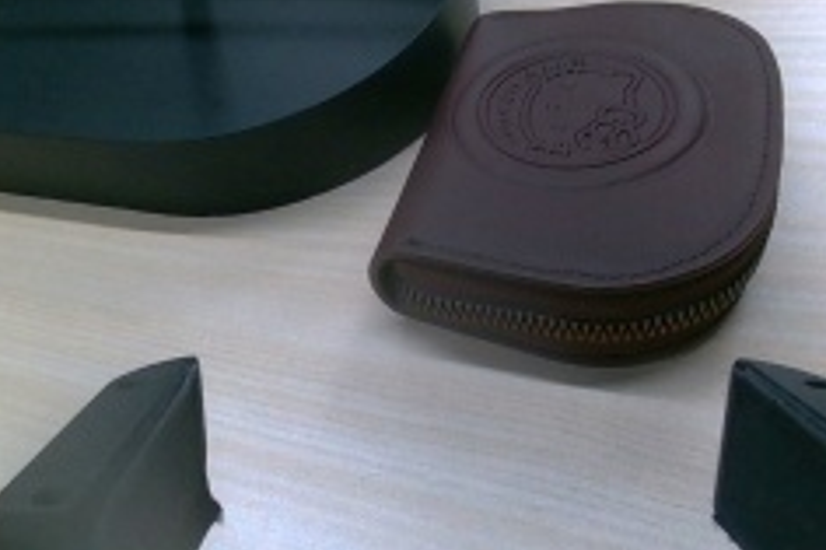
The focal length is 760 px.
For a two-finger grasp, how wide is the small brown zip pouch located at (x=572, y=243), in m? Use a full sentence.
In reality, the small brown zip pouch located at (x=572, y=243) is 0.084 meters wide.
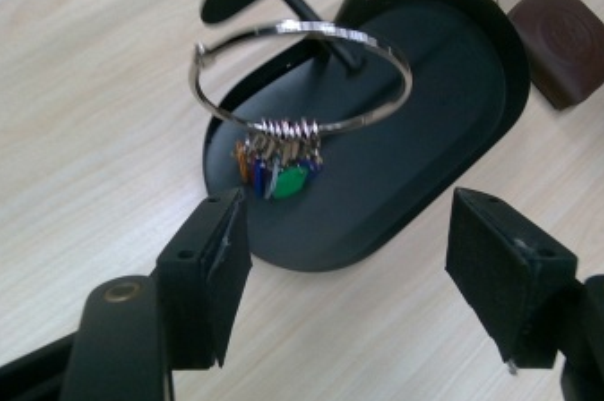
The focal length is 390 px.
For a two-finger grasp, how wide is the brown leather pouch located at (x=569, y=40), in m? Use a full sentence.
In reality, the brown leather pouch located at (x=569, y=40) is 0.102 meters wide.
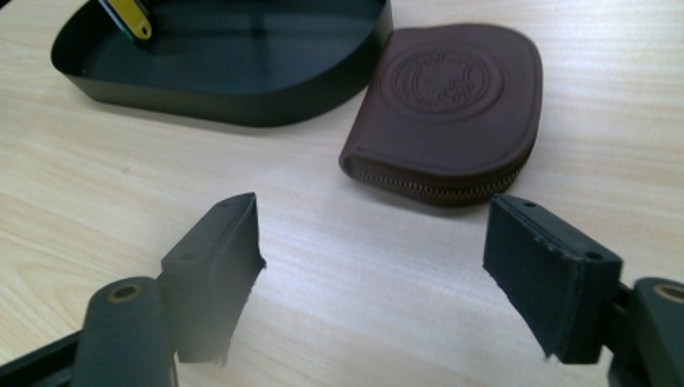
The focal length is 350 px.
For a two-finger grasp, how wide is the brown zip pouch located at (x=441, y=141), in m? Use a full sentence.
In reality, the brown zip pouch located at (x=441, y=141) is 0.085 meters wide.
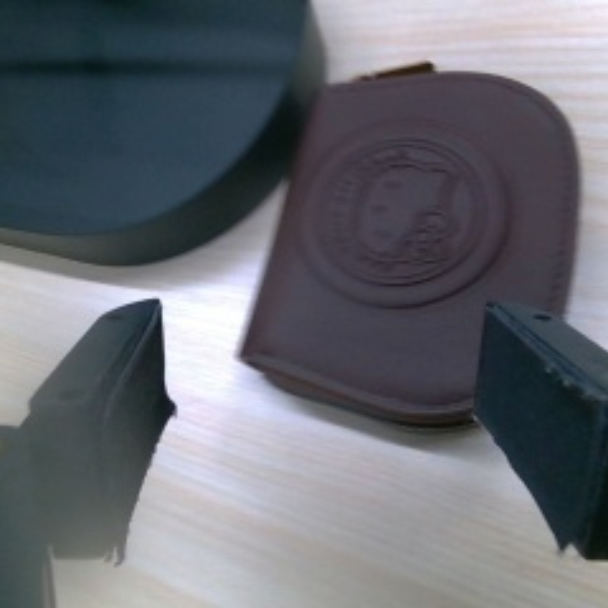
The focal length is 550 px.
For a two-finger grasp, how wide is the brown pouch located at (x=429, y=224), in m? Use a full sentence.
In reality, the brown pouch located at (x=429, y=224) is 0.082 meters wide.
